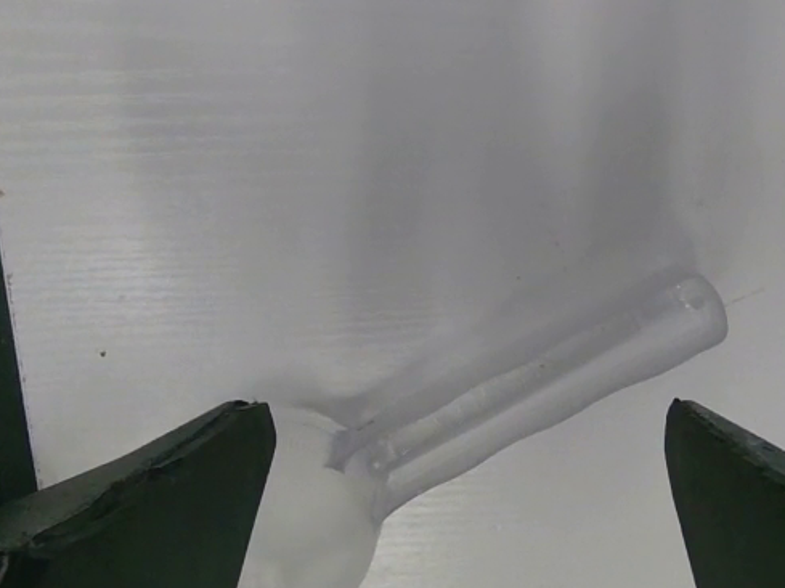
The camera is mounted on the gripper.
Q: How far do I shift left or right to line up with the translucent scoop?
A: right by 3.9 centimetres
